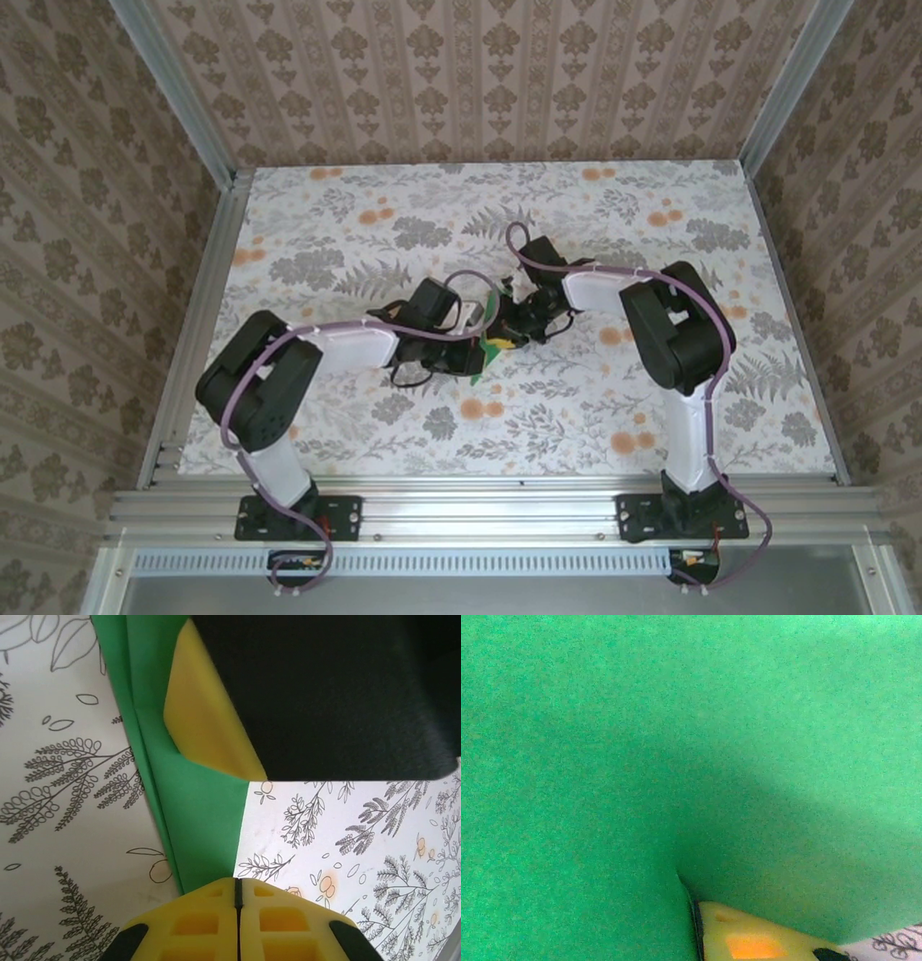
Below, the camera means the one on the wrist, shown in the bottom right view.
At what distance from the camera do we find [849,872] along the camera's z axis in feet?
0.173

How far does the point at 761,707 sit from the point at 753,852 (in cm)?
2.9

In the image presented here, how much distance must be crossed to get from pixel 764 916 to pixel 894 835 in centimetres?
3.7

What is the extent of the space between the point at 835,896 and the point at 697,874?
0.099ft

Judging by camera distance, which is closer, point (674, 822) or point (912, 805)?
point (912, 805)

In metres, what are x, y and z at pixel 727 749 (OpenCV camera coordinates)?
(0.006, -0.006, 0.054)

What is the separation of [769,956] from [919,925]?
0.093 ft

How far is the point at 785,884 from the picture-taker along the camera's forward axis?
6.3 centimetres

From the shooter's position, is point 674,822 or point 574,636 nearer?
point 574,636

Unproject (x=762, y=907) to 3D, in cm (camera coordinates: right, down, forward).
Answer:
(1.6, 2.7, 7.1)

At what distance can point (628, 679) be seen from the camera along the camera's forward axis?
0.048 m

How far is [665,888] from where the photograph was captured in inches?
2.67

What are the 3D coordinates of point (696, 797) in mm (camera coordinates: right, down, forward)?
(1, 2, 61)

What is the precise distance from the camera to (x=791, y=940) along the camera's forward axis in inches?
2.56

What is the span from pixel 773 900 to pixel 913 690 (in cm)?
4.7

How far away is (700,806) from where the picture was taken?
0.062 metres

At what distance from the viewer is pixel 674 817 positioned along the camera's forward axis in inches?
2.52

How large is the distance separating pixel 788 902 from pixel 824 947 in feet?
0.035

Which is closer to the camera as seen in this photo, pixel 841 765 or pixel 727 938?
pixel 841 765

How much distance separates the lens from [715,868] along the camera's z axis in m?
0.071

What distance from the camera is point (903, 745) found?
4.0 cm
